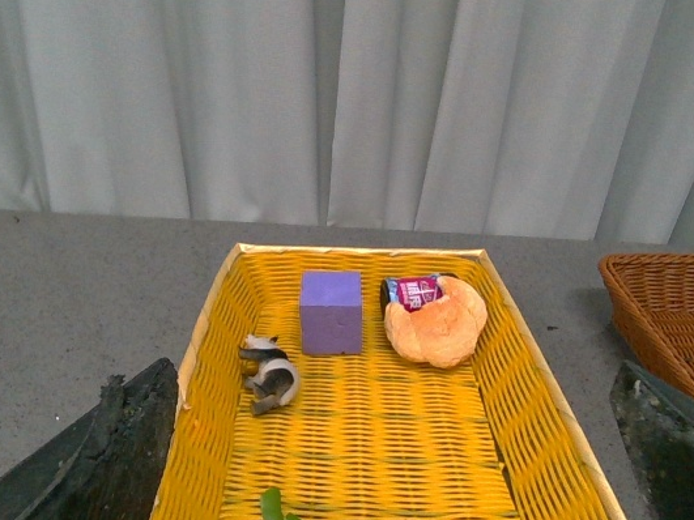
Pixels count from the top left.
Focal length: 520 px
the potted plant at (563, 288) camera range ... no potted plant in this image
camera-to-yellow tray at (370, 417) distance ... 433 mm
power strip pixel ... can't see any power strip
